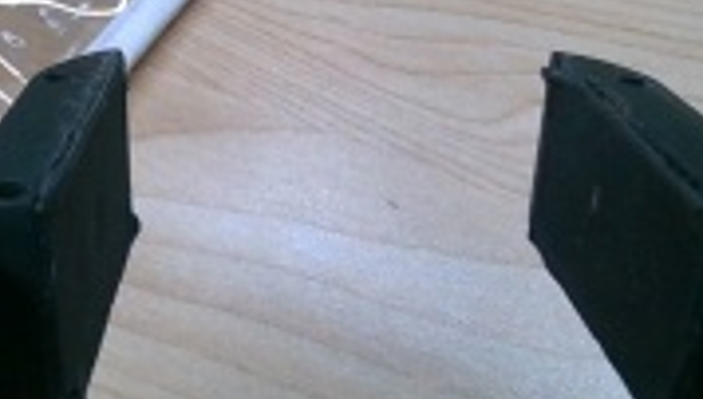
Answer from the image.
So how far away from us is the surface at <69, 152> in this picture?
Around 7.8 centimetres
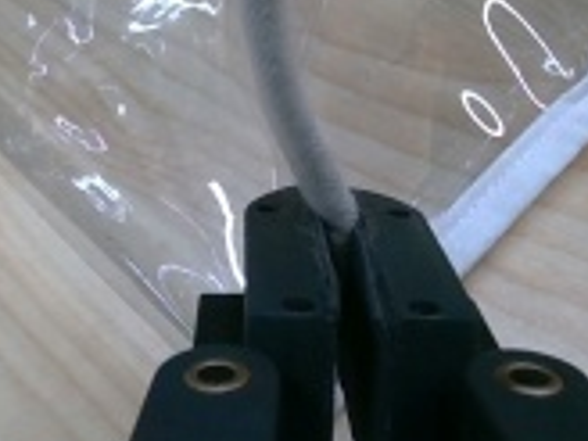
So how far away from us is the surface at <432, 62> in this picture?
Around 18.0 centimetres
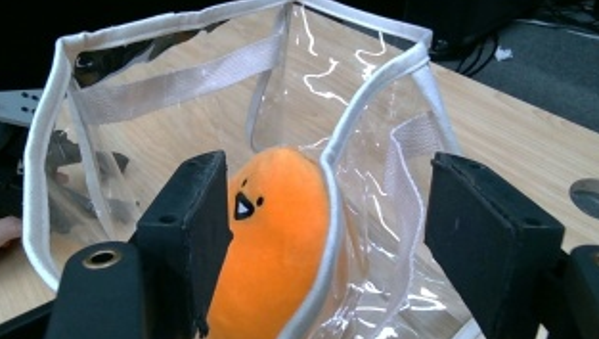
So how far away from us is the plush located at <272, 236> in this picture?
Around 22.1 centimetres
